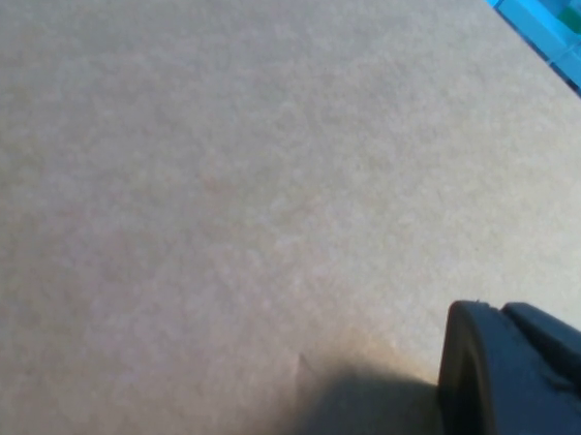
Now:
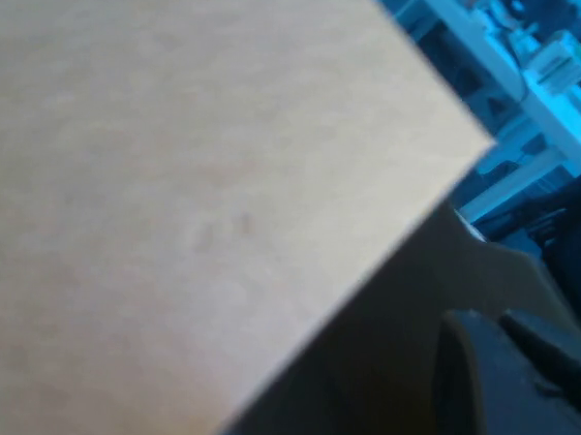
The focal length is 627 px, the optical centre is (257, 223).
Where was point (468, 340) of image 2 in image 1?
on the gripper
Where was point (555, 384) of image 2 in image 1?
on the gripper
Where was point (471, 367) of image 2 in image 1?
on the gripper
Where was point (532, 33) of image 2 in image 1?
out of view
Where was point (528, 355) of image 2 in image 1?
on the gripper
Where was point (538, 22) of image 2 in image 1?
out of view
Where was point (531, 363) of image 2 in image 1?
on the gripper
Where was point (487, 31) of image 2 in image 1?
out of view
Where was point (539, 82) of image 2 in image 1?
out of view
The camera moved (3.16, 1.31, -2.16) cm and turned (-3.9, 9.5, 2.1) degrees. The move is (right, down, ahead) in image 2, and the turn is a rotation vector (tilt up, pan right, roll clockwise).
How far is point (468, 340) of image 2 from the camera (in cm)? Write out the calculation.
Same point in image 1: it moves with the camera, so can't triangulate
Estimated depth: about 10.3 cm
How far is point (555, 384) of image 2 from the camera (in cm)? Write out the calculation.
Same point in image 1: it moves with the camera, so can't triangulate
Estimated depth: about 9.1 cm
